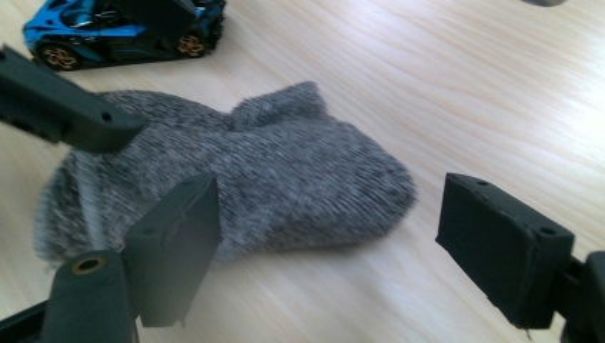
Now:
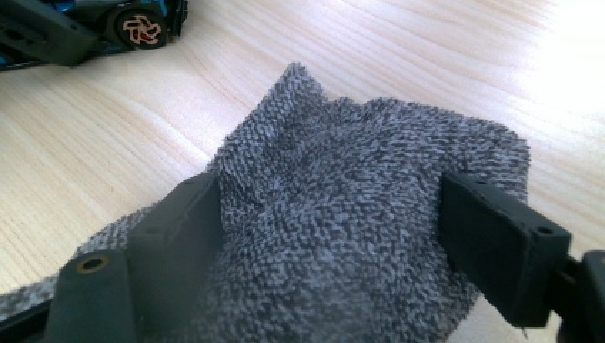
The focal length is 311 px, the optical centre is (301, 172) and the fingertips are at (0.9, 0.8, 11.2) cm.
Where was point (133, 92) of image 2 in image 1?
[174, 87]
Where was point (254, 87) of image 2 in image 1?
[258, 91]
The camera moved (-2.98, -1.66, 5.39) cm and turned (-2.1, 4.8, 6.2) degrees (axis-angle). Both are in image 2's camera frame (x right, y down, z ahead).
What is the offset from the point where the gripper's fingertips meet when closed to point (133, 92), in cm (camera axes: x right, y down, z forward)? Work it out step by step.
Match in image 1: (174, 87)
Lens distortion: small
Corrected for the turn = (174, 87) rotated by (2.1, -4.8, -6.2) degrees = (131, 87)
Disparity in y = 87 − 92 = -5 px, too small to triangulate
Depth ≈ 14.6 cm
Right of the camera = (x − centre x) × depth / focal length = (133 − 301) × 14.6 / 311 = -7.9 cm
Down from the camera = (y − centre y) × depth / focal length = (92 − 172) × 14.6 / 311 = -3.8 cm
Offset = (right, down, depth) − fingertips = (-7.9, -3.8, 14.6) − (0.9, 0.8, 11.2) = (-8.8, -4.6, 3.4) cm
Between the fingers? no
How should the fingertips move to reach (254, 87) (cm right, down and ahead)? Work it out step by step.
Match in image 1: (258, 91)
Lens distortion: small
Corrected for the turn = (258, 91) rotated by (2.1, -4.8, -6.2) degrees = (221, 84)
Disparity in x = 221 − 254 = -33 px
Pixels from centre = 221 − 301 = -80 px
Depth = (focal length × move right − pixels from centre × move ahead) / disparity = (311 × (-2.98) − (-80) × 5.39) / (-33) = (-926.78 − (-431.2)) / (-33) = -495.58 / (-33) = 15.0 cm
Right of the camera = (x − centre x) × depth / focal length = (254 − 301) × 15.0 / 311 = -2.3 cm
Down from the camera = (y − centre y) × depth / focal length = (87 − 172) × 15.0 / 311 = -4.1 cm
Offset = (right, down, depth) − fingertips = (-2.3, -4.1, 15.0) − (0.9, 0.8, 11.2) = (-3.2, -4.9, 3.8) cm
Between the fingers? no
